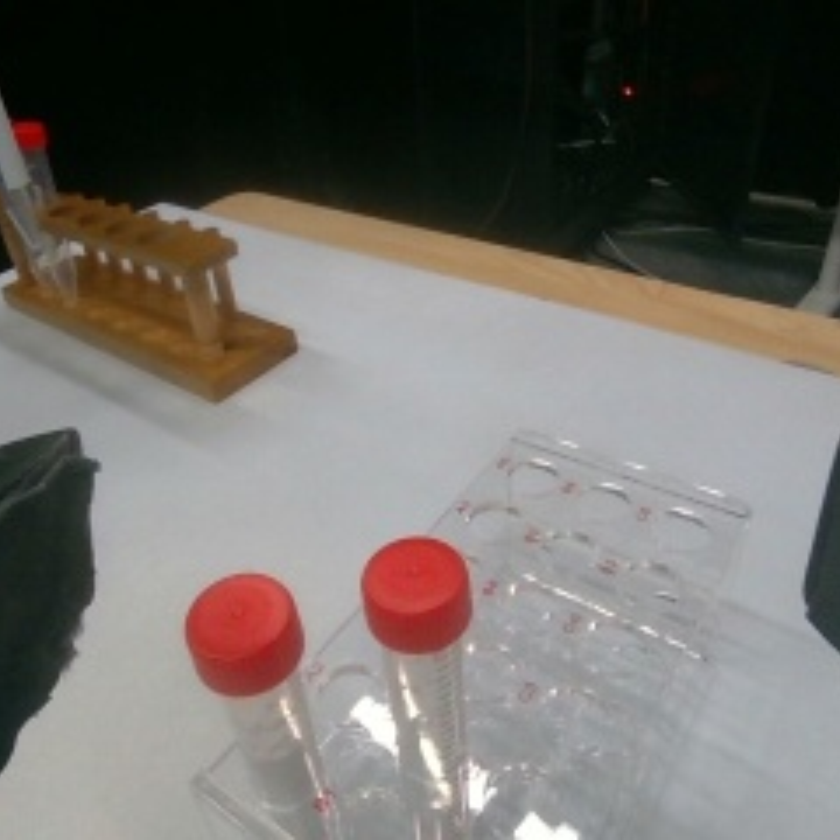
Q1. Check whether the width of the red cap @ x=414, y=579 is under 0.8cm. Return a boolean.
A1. False

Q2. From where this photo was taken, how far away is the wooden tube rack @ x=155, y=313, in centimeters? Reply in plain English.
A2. Looking through the camera, the wooden tube rack @ x=155, y=313 is about 49.5cm away.

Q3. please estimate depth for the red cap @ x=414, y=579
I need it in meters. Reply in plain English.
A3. From the viewpoint of this photo, the red cap @ x=414, y=579 is 0.144m away.

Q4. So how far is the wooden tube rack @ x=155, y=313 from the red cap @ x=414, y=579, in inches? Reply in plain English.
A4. Straight-line distance, the wooden tube rack @ x=155, y=313 to the red cap @ x=414, y=579: 15.5in.

